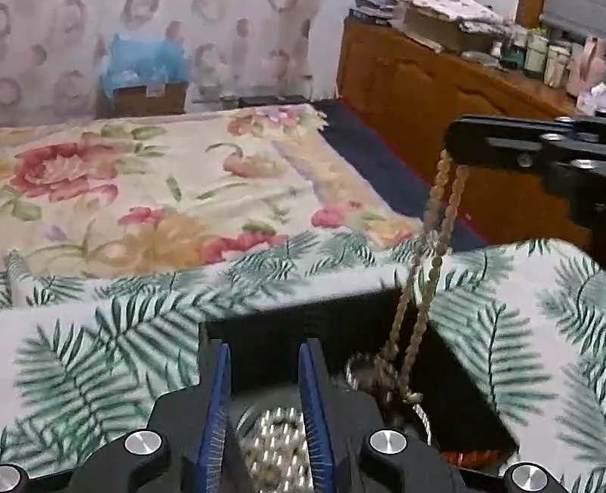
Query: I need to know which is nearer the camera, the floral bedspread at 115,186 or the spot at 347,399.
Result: spot at 347,399
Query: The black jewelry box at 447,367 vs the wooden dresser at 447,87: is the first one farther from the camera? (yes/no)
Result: no
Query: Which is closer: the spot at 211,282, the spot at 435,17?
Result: spot at 211,282
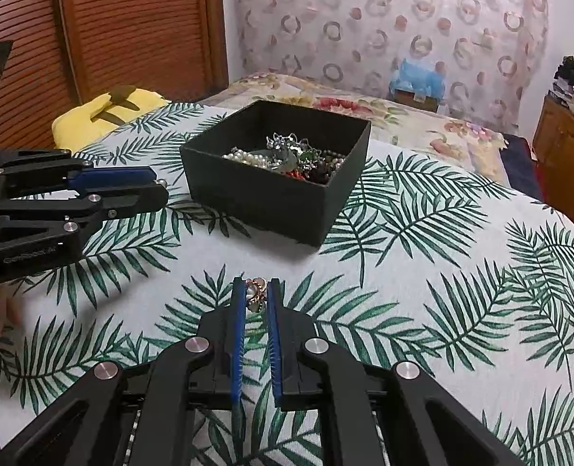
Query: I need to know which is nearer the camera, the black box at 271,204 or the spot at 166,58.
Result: black box at 271,204
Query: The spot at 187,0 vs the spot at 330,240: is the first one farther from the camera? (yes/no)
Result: yes
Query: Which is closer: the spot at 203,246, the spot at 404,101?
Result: spot at 203,246
